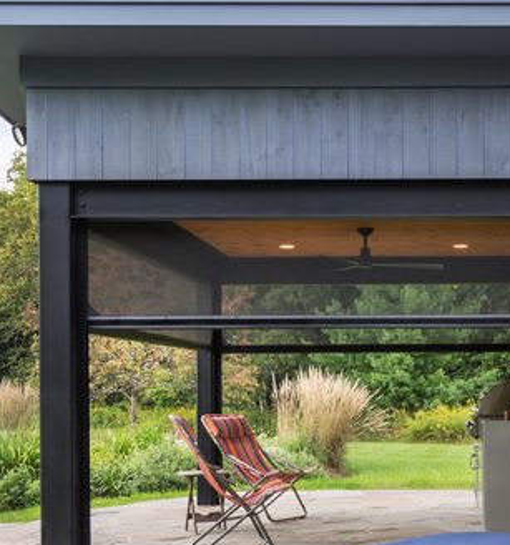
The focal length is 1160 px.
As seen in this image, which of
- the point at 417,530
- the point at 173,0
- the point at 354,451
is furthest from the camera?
the point at 354,451

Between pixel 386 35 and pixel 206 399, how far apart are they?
14.9 feet

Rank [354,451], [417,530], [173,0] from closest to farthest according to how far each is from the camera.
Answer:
[173,0] < [417,530] < [354,451]

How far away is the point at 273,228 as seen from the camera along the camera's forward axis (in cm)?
722

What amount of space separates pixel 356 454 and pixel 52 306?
7.72 meters

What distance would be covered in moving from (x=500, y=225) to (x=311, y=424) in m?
6.39

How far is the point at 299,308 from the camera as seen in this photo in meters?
7.23

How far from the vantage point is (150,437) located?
1454 cm

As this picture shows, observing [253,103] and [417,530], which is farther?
[417,530]

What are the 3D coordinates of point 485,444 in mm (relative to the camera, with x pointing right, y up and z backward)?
(1567, -1167, -7724)

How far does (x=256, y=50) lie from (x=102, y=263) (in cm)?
159

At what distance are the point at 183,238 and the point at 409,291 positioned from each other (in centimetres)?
144

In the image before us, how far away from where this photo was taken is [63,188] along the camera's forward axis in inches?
278

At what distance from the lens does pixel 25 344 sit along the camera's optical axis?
1028 inches

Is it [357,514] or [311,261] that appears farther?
[357,514]

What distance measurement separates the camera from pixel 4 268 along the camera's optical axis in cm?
2453

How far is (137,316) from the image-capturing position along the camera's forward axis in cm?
718

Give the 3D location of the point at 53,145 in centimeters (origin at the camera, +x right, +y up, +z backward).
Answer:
(-118, 75, -705)

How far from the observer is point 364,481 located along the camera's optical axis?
13.0 meters

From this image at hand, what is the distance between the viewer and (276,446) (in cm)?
1276

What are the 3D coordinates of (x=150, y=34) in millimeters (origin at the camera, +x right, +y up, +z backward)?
(-569, 1307, -6536)

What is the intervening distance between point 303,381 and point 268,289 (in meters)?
5.86

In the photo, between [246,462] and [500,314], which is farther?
[246,462]
